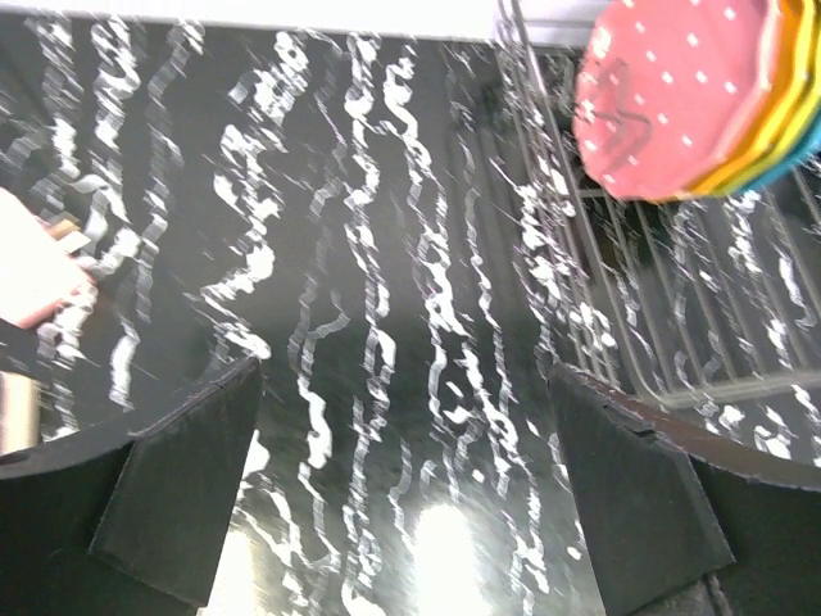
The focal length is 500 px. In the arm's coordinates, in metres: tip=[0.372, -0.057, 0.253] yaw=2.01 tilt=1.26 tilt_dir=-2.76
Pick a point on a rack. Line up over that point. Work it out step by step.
Rack: at (702, 288)
Spot straight below the gripper: (358, 460)
Offset right in the picture ≈ 0.317 m
Offset up in the picture ≈ 0.163 m
Picture right, in the arm's axes = (cos(yaw), sin(yaw)) = (cos(2.01), sin(2.01)) = (-0.425, 0.905)
Picture up, in the arm's axes = (-sin(yaw), cos(yaw)) = (-0.905, -0.425)
Move = offset right × picture right + offset up × picture up = 0.317 × (-0.425, 0.905) + 0.163 × (-0.905, -0.425) = (-0.282, 0.218) m
New position = tip + move = (0.372, -0.057) + (-0.282, 0.218) = (0.090, 0.161) m
Distance to move = √((-0.282)² + 0.218²) = 0.356 m
Lined up to begin with (within 0.02 m)? 0.356 ≥ 0.02, so no
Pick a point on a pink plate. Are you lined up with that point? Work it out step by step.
Pink plate: at (680, 64)
Spot straight below the gripper: (358, 460)
Offset right in the picture ≈ 0.232 m
Offset up in the picture ≈ 0.291 m
Picture right, in the arm's axes = (cos(yaw), sin(yaw)) = (cos(2.01), sin(2.01)) = (-0.425, 0.905)
Picture up, in the arm's axes = (-sin(yaw), cos(yaw)) = (-0.905, -0.425)
Move = offset right × picture right + offset up × picture up = 0.232 × (-0.425, 0.905) + 0.291 × (-0.905, -0.425) = (-0.362, 0.086) m
New position = tip + move = (0.372, -0.057) + (-0.362, 0.086) = (0.010, 0.029) m
Distance to move = √((-0.362)² + 0.086²) = 0.372 m
Lined up (within 0.02 m)? 0.372 ≥ 0.02, so no
